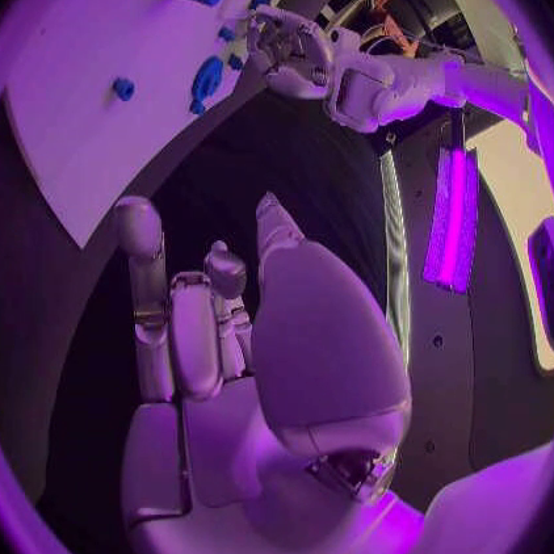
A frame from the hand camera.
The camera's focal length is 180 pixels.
### What distance separates point <137, 103> from the camera (centimeters)?
Point <137, 103> is at a depth of 10.8 centimeters.

### I want the depth gap: how far behind point <152, 143> is point <173, 137> (centimeters)?
The extra depth of point <173, 137> over point <152, 143> is 4.7 centimeters.

### please estimate depth for point <141, 124>
Use centimeters.
Measured from the camera, point <141, 124> is 13.5 centimeters away.

### Please give distance of point <173, 137> from point <423, 317>. Use centimeters.
Going straight from point <173, 137> to point <423, 317> covers 183.1 centimeters.

### Please verify whether the lens is less than 220 centimeters from point <423, 317>.
yep

### Is point <214, 120> in front of point <145, 146>, as seen from the camera?
nope

